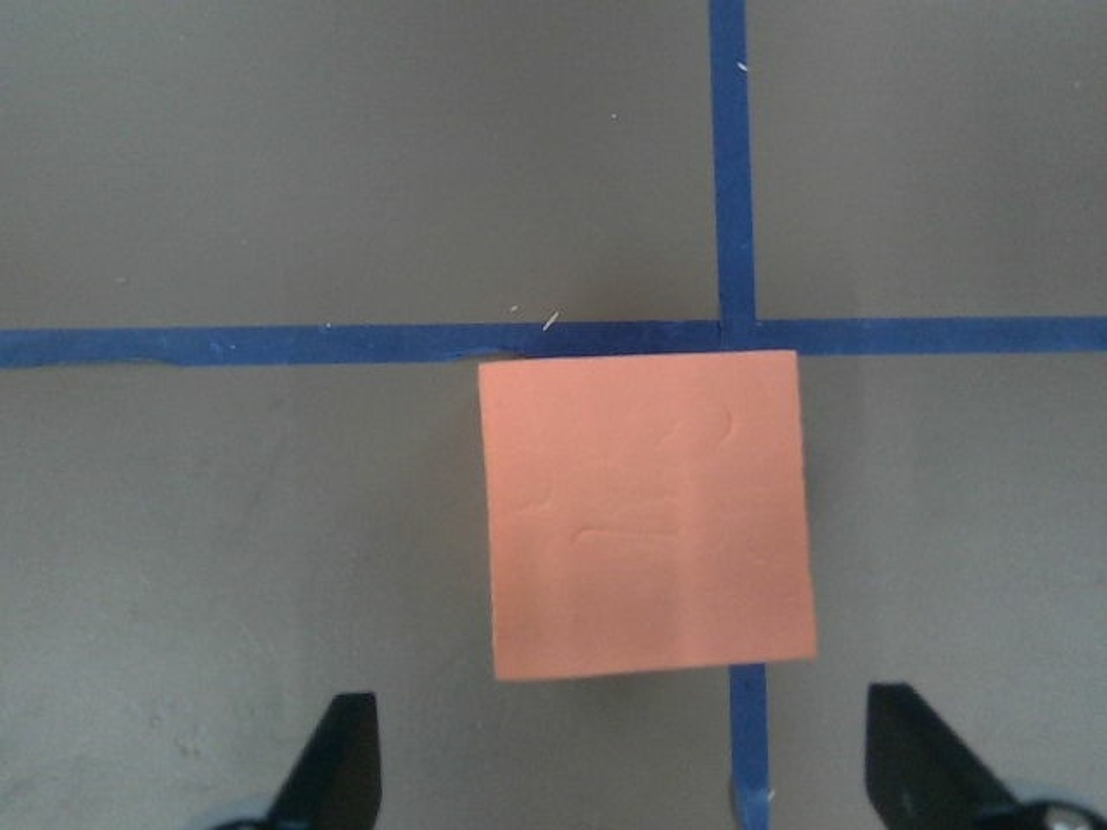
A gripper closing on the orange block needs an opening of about 0.059 m.
